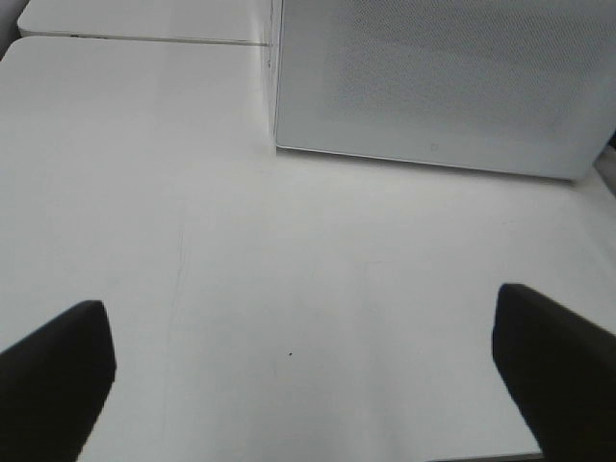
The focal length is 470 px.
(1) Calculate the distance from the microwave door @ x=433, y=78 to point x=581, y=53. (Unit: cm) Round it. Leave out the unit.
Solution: 13
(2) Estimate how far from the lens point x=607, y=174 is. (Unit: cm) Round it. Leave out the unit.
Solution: 53
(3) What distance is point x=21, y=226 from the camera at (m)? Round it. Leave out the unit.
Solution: 0.44
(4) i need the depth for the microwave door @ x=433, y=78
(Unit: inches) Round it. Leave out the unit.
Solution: 18
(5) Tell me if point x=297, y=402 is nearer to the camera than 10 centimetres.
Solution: No
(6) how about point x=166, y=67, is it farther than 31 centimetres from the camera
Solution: Yes
